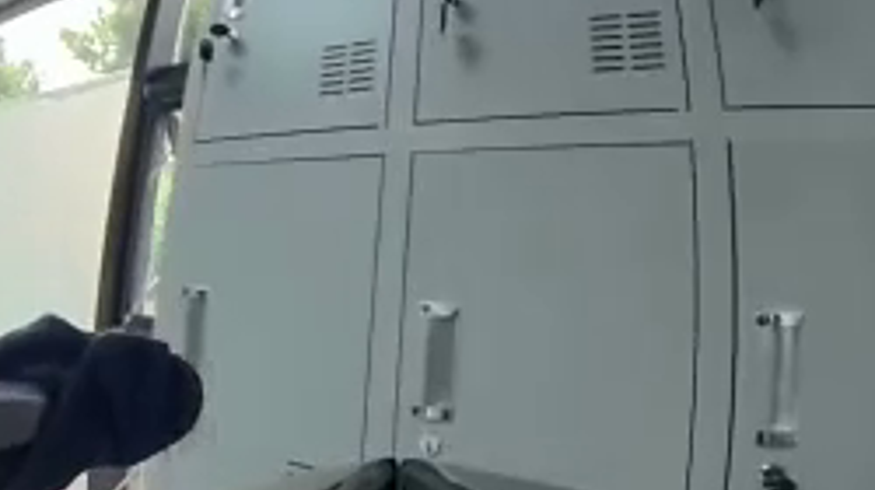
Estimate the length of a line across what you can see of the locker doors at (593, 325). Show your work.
Actual span ≈ 20.7 cm
Endpoints: (456, 325), (691, 325)
Span in the image = 691 - 456 = 235 px
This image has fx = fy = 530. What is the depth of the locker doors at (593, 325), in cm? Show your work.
Depth = focal length × actual span / span in the image = 530 × 20.7 / 235 = 46.7 cm
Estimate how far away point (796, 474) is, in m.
0.350
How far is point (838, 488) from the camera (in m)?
0.333
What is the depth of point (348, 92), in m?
0.574
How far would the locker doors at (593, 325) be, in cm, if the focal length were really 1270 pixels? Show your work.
Depth = focal length × actual span / span in the image = 1270 × 20.7 / 235 = 111.9 cm
